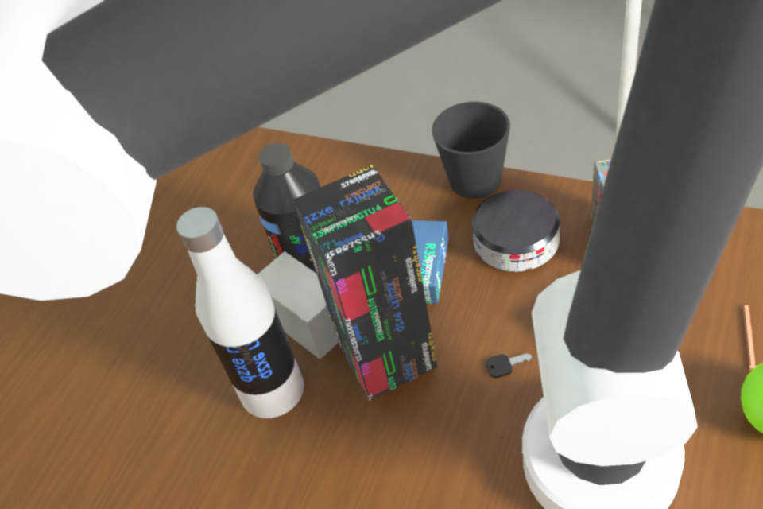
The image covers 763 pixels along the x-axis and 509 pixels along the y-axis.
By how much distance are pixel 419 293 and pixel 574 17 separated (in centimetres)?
170.5

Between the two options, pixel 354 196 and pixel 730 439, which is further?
pixel 730 439

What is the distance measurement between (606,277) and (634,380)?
3.29 inches

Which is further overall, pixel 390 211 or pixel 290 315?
pixel 290 315

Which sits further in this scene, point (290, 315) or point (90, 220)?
point (290, 315)

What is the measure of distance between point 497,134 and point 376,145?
3.686 ft

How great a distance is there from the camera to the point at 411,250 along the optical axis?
67.3 centimetres

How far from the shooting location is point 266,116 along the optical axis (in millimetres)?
353

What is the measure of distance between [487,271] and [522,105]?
1255 millimetres

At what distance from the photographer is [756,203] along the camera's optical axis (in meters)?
1.758

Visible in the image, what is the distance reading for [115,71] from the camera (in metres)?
0.328

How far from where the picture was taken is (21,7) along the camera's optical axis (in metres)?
0.359

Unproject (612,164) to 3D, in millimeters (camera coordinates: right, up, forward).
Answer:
(122, 48, 465)

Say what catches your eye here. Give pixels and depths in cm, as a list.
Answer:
- hex key [749, 338]: 77.0 cm
- cup [472, 136]: 94.0 cm

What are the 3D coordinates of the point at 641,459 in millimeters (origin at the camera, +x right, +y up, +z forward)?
(179, -141, 606)

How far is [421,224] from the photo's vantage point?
2.886ft

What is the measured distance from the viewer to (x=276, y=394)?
2.523ft

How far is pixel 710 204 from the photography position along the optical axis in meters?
0.435
